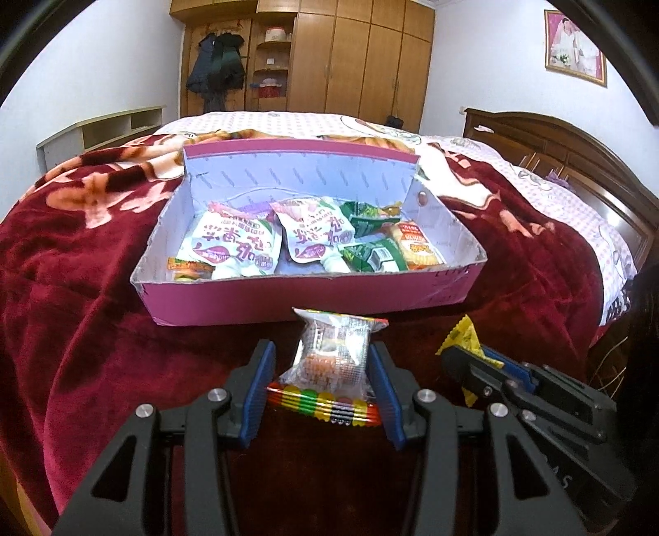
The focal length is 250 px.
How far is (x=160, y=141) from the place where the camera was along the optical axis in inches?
19.91

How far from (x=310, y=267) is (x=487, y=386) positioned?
0.16 meters

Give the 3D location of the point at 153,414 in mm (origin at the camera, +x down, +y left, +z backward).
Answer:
(43, 54, -61)

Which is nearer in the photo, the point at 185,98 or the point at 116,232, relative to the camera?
the point at 116,232

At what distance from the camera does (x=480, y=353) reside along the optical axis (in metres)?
0.13

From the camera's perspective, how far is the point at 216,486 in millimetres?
41

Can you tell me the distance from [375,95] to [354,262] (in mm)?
2996

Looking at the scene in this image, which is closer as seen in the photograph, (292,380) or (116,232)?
(292,380)

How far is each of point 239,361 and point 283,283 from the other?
6.4cm

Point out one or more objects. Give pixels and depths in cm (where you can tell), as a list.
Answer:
- yellow packet (461, 335): 13.5 cm
- dark red flowered blanket (82, 288)
- pink cardboard box (288, 299): 16.3 cm
- wooden headboard (577, 156)
- striped seal (328, 406): 9.5 cm
- wardrobe (350, 53)

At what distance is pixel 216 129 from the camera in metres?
0.73

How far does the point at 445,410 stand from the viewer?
6.7 cm

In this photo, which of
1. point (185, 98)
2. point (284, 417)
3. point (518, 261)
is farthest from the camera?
point (185, 98)

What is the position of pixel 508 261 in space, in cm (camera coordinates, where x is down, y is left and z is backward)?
(-2.3, -21.9, -22.9)

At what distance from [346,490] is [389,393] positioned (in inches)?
3.01

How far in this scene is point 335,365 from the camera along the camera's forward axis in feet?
0.33

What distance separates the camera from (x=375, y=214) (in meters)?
0.25

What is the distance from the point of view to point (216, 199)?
0.880ft
